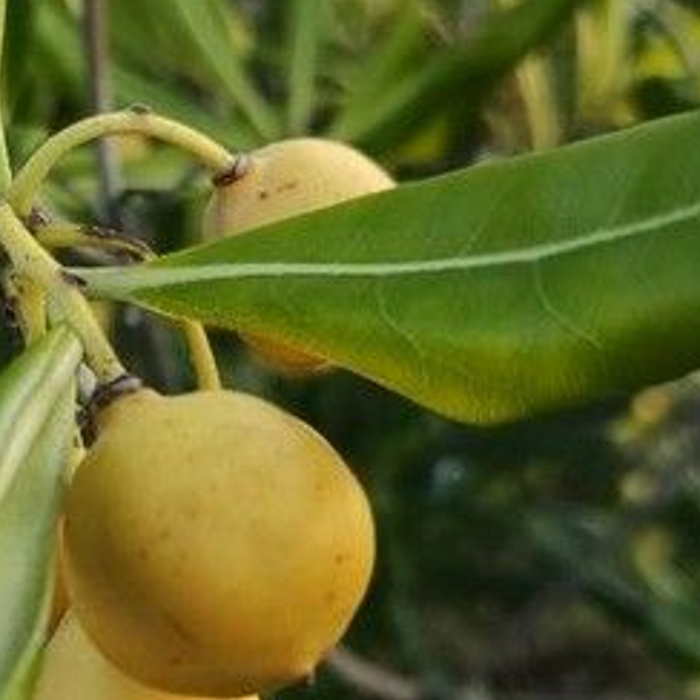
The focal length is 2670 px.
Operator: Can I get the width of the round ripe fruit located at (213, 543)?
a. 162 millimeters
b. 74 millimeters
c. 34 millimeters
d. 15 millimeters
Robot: d
